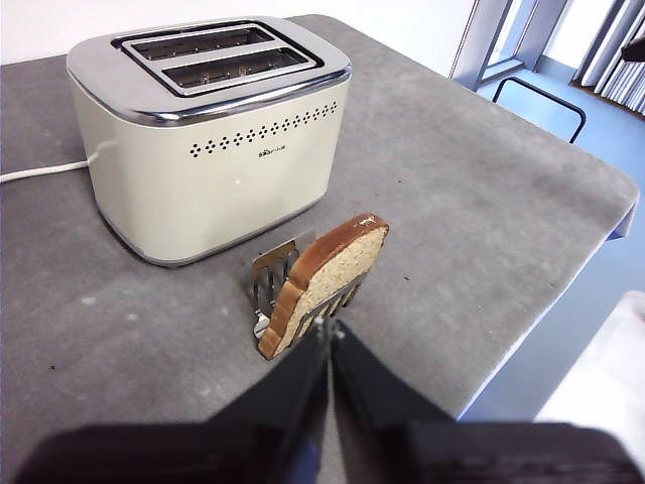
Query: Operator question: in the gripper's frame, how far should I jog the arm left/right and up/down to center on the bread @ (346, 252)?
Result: right by 12 mm / down by 54 mm
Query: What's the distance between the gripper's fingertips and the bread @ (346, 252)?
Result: 208 mm
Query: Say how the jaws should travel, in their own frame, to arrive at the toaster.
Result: left by 95 mm / up by 35 mm / forward by 258 mm
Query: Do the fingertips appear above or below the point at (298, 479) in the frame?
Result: above
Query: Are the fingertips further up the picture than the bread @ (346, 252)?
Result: no
